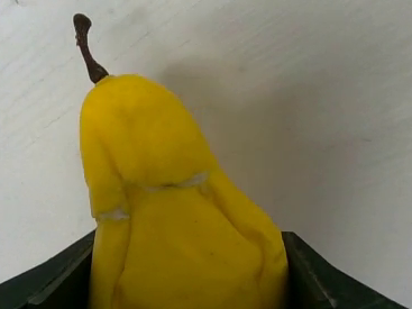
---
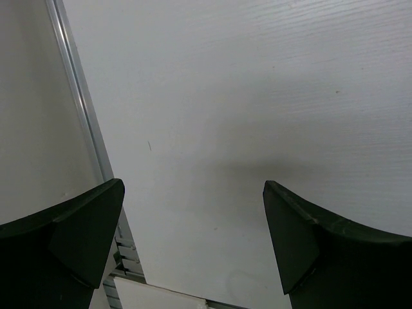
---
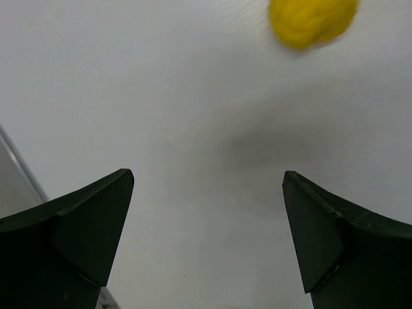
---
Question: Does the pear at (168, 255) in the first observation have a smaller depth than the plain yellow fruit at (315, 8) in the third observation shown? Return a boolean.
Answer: true

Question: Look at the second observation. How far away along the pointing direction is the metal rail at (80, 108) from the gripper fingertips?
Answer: 8.9 in

